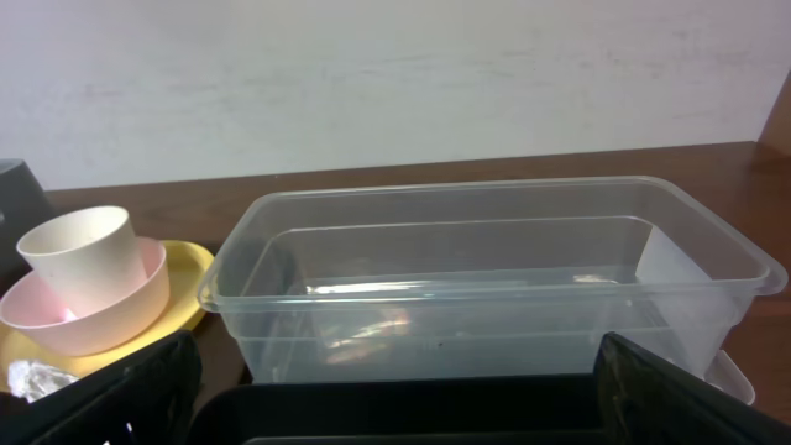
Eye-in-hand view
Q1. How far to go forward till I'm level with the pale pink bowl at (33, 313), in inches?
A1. 6.9in

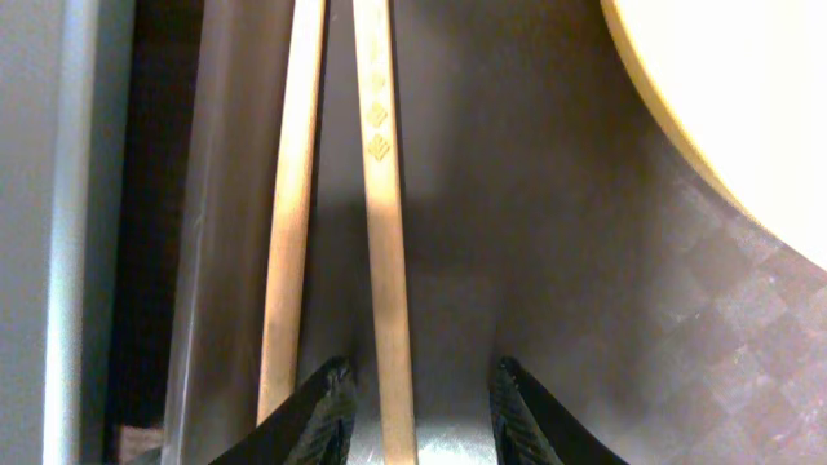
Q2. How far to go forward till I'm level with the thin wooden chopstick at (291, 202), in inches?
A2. 0.6in

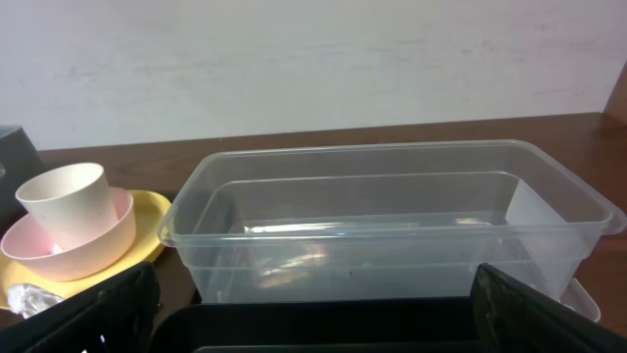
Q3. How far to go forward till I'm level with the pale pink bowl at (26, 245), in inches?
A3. 7.0in

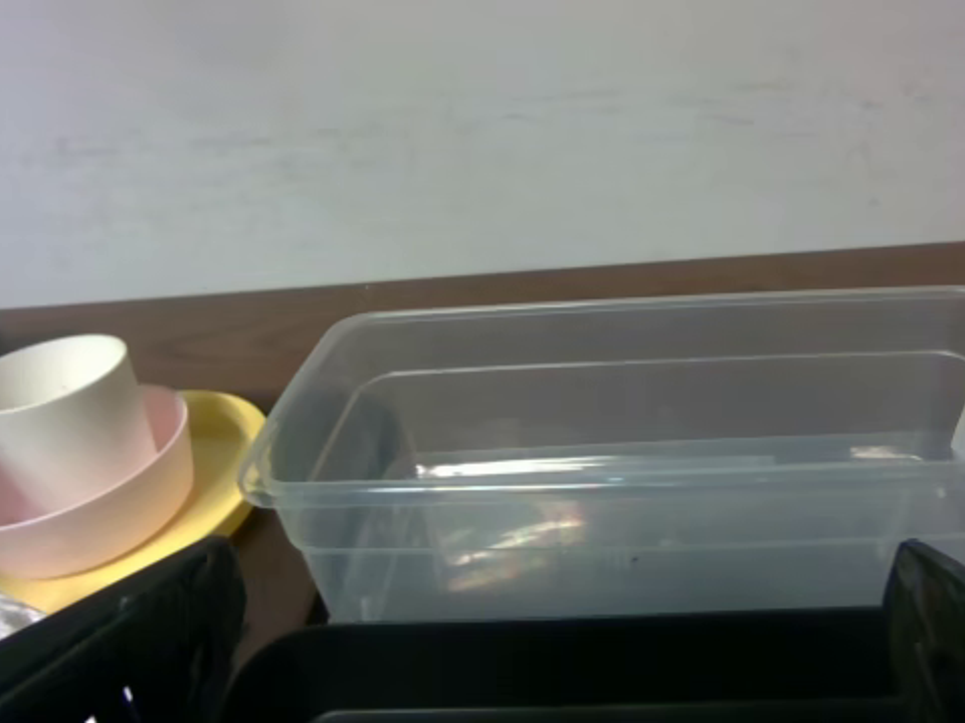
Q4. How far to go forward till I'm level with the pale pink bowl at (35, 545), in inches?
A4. 6.1in

